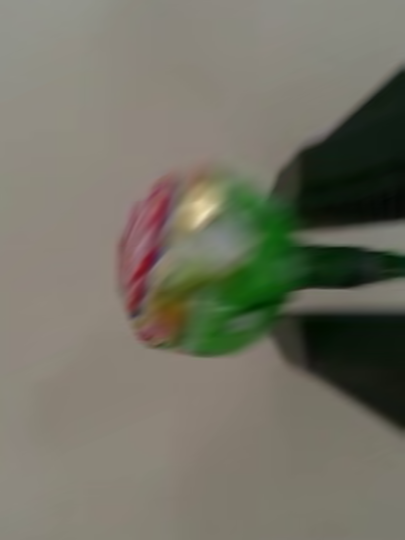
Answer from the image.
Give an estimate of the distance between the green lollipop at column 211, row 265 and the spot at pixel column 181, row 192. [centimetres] 1.2
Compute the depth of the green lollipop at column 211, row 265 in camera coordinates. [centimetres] 7.6
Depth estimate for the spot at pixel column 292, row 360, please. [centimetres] 8.9
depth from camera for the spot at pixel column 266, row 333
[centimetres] 8.2
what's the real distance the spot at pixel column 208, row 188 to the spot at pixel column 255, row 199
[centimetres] 0.7
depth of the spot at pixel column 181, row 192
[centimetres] 8.0
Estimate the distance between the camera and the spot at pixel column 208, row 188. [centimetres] 7.8
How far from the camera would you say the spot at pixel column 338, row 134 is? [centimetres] 7.8
